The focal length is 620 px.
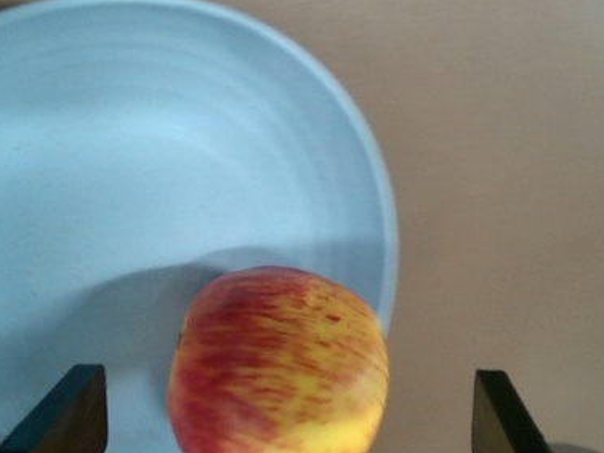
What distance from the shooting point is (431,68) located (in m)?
0.274

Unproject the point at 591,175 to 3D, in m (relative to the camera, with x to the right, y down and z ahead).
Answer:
(0.179, -0.031, 0.373)

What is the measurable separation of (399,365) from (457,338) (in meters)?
0.042

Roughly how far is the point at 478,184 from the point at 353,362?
15.9cm

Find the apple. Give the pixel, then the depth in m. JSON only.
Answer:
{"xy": [277, 386], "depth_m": 0.176}

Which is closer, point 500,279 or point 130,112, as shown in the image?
point 130,112

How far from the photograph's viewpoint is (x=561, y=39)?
1.059ft

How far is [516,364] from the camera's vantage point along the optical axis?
373 millimetres

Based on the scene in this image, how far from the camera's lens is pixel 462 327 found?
13.09 inches

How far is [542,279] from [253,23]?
0.843ft

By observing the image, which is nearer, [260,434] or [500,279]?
[260,434]

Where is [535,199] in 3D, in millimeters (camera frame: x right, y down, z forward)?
(132, -15, 344)

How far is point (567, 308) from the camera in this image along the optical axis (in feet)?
1.289

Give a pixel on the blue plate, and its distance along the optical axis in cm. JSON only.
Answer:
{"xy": [53, 213], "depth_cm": 19.4}

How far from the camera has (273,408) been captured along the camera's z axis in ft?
0.572

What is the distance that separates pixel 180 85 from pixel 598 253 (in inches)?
12.31

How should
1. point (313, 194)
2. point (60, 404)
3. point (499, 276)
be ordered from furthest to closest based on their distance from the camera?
point (499, 276), point (313, 194), point (60, 404)

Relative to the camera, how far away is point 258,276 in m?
0.201

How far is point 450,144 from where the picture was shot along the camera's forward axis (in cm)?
29.3
